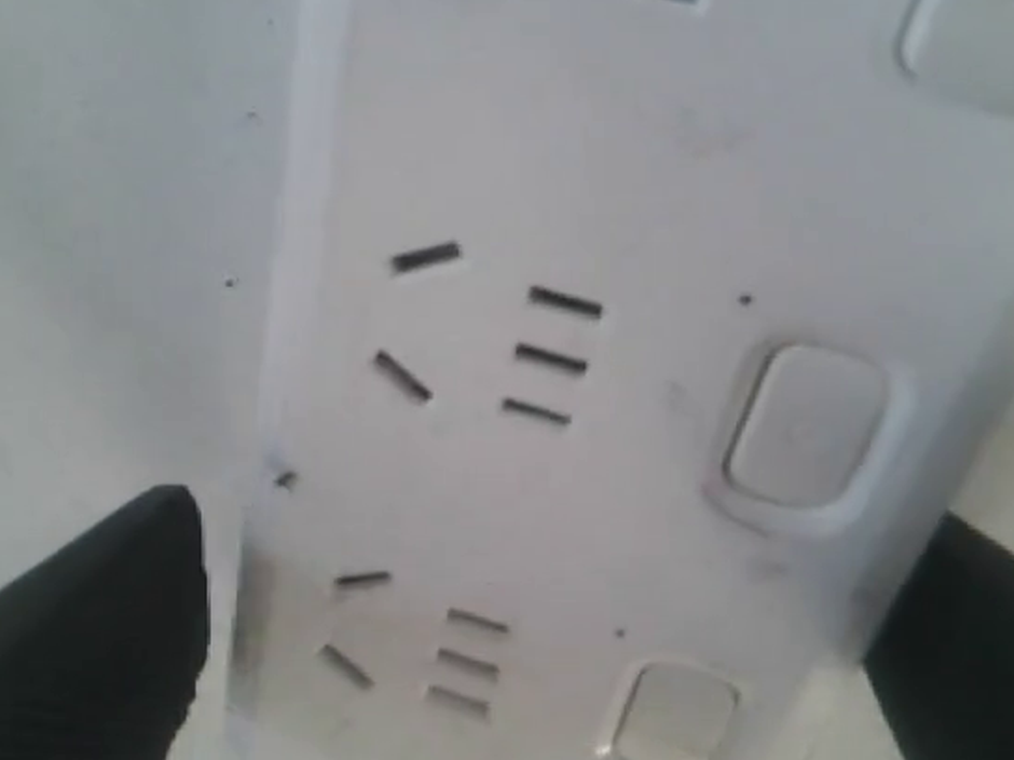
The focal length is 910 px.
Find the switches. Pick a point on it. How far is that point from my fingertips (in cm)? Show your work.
Where the fingertips would meet: at (529, 549), depth ≈ 12.0 cm
Switches: at (806, 427), depth ≈ 8.5 cm
Ahead = object depth − fingertip depth = 8.5 − 12.0 = -3.5 cm
Right of the fingertips ≈ 2.5 cm
Down from the fingertips ≈ -2.1 cm
Total distance = √(ahead² + right² + down²) = √((-3.5)² + 2.5² + (-2.1)²) = 4.8 cm
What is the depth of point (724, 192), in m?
0.078
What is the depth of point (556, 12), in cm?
7.5
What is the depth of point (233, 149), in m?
0.129
